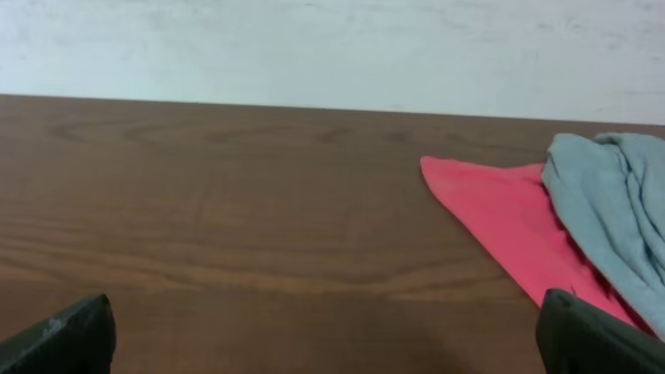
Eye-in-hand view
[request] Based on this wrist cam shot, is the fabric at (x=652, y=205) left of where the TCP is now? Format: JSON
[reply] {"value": false}
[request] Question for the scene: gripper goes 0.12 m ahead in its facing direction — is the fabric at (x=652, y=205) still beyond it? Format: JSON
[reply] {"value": true}
